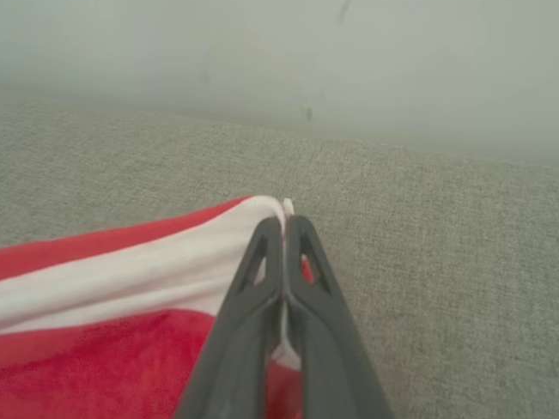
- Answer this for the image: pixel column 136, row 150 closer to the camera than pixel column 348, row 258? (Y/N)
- N.
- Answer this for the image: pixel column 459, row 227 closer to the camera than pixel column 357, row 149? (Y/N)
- Y.
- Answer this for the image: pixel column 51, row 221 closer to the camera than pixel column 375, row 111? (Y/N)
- Y.
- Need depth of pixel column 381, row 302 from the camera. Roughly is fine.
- Around 0.12 metres.
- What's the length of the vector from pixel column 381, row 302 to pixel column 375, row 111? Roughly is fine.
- Around 0.23 metres.
